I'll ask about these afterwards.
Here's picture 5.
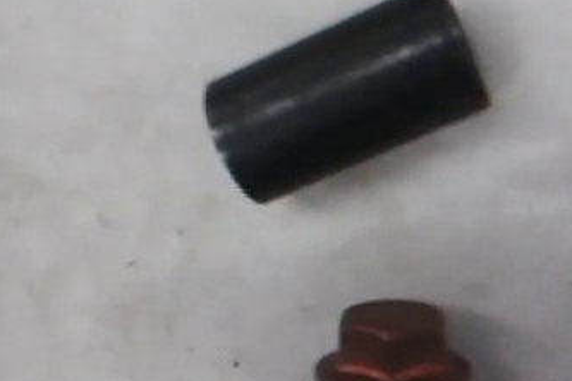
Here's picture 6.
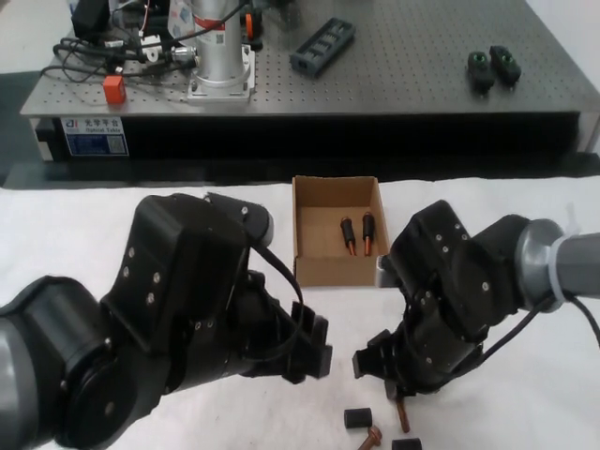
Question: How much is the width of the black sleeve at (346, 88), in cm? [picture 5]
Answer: 1.7 cm

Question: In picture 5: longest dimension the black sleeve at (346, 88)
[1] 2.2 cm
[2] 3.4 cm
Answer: [2] 3.4 cm

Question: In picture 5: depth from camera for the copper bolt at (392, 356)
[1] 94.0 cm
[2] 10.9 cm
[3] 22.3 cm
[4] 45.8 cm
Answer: [2] 10.9 cm

